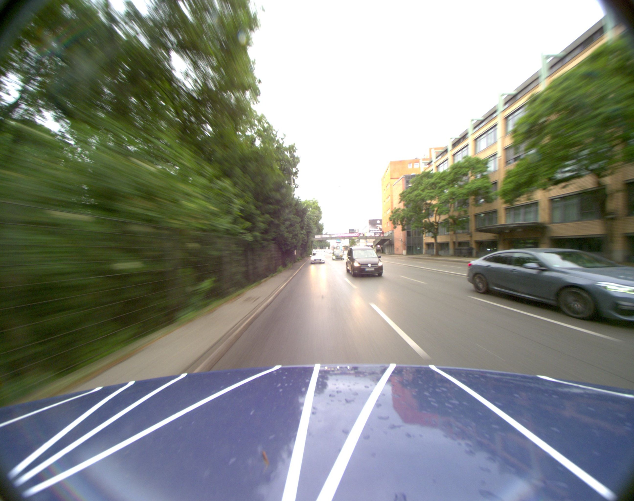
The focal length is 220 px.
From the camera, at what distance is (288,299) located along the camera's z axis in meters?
7.85

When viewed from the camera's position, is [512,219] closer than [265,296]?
No

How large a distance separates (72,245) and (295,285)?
8419mm

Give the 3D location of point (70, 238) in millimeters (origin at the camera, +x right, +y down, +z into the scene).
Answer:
(-3850, -226, 3462)

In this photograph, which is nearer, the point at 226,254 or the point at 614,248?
the point at 226,254

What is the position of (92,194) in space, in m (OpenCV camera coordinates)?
(-3.38, -0.87, 3.34)

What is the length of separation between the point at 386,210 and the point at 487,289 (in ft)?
238

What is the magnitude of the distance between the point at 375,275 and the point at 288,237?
260 inches

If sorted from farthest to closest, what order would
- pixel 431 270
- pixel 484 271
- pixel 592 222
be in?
pixel 592 222 → pixel 431 270 → pixel 484 271

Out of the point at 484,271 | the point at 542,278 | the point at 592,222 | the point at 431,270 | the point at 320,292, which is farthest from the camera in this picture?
the point at 592,222

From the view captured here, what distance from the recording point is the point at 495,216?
3189cm

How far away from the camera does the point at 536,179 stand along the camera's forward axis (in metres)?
15.7

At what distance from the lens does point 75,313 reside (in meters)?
3.34

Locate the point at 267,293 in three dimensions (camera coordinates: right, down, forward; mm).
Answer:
(-1886, 1503, 8328)

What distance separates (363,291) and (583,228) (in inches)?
1046

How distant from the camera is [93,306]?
3615mm

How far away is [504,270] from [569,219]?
26192mm

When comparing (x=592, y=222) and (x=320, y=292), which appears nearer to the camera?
(x=320, y=292)

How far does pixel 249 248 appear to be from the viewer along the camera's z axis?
364 inches

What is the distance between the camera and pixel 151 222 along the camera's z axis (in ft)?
14.3

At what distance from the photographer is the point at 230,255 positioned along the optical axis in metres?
7.91

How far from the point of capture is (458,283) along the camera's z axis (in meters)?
8.32

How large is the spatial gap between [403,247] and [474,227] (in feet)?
65.3
